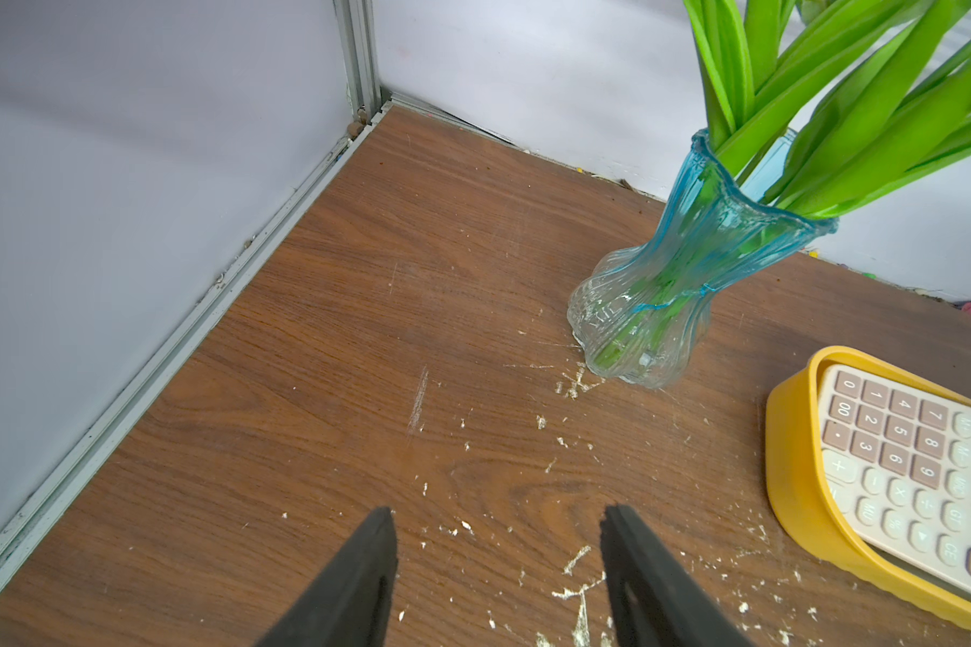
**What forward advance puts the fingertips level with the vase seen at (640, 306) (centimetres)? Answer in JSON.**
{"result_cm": 18.4}

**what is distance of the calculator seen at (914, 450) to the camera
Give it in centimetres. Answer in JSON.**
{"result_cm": 28.2}

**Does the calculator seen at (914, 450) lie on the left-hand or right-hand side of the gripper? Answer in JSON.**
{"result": "right"}

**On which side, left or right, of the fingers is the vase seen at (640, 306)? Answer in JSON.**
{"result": "right"}

